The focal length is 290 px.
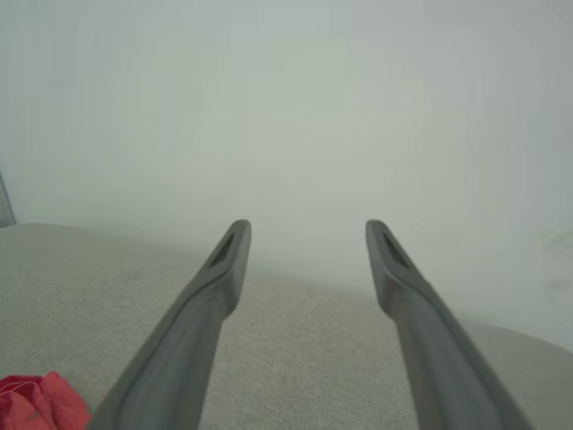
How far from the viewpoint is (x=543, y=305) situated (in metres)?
0.506

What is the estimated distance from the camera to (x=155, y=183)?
72.2 centimetres

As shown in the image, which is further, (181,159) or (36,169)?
(36,169)

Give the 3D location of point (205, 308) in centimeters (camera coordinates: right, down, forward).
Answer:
(-2.0, 2.3, 7.4)

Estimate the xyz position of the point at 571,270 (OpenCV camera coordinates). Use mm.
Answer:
(504, 100, 471)

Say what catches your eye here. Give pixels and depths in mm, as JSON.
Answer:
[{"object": "garment", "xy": [15, 407], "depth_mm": 209}]

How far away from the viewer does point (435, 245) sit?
21.35 inches

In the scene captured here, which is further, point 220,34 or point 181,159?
point 181,159

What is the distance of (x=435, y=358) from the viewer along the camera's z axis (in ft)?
0.198

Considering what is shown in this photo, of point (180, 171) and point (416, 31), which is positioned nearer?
point (416, 31)

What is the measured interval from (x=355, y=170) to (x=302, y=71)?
0.671 feet

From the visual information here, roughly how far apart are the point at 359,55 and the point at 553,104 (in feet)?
1.027

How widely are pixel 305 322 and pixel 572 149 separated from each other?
19.43 inches

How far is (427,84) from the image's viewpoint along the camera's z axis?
0.463 metres

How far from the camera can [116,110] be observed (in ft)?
2.275

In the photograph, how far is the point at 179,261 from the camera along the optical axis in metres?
0.532

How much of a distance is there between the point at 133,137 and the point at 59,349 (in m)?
0.506

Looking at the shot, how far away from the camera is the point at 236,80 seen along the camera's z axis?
1.878 ft
